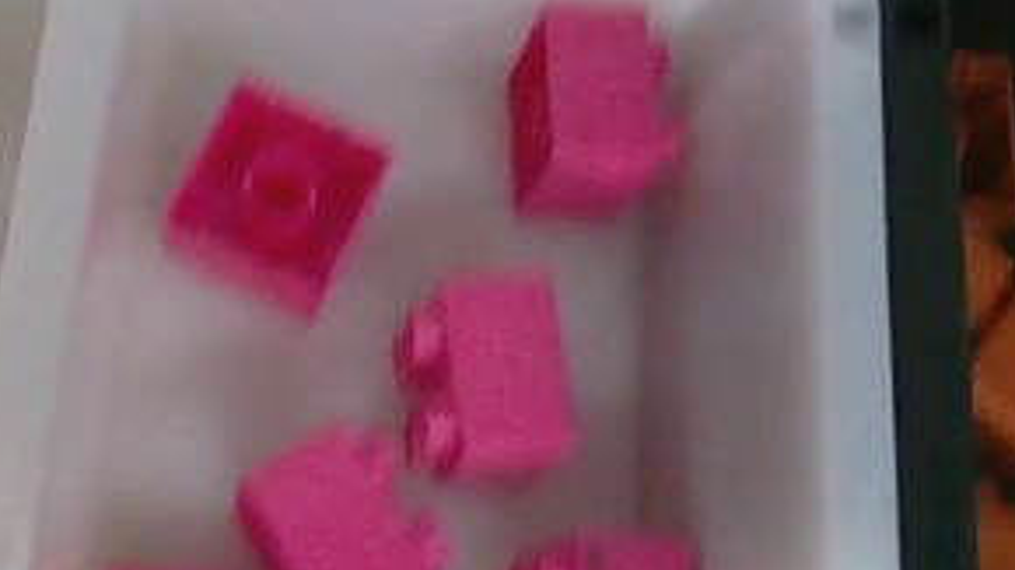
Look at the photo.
To find the magenta-pink lego near (477, 344) in the image after spotting the pink lego near (281, 183), should I look right or left?
Answer: right
If the hand sits mid-frame, which side of it, right or left, has more room to spare because of the pink lego near (281, 183)?
Answer: right
If the picture were mirrored top-to-bottom, would the magenta-pink lego near (477, 344) then sit nearer the top edge than the pink lego near (281, 183)?
Answer: yes
